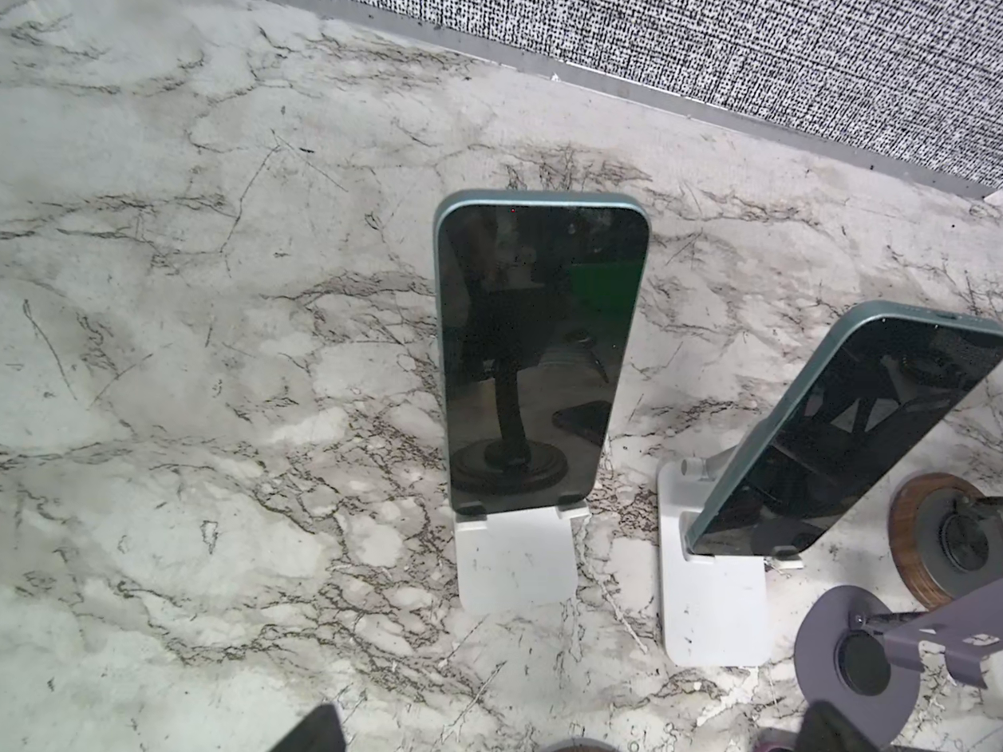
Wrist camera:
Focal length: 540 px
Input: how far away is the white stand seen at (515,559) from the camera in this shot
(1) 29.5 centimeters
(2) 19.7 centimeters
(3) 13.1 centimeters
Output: (1)
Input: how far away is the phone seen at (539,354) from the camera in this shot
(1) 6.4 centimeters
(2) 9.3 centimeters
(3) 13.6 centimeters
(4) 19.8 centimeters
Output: (4)
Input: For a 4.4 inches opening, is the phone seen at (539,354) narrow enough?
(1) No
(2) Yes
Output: (2)
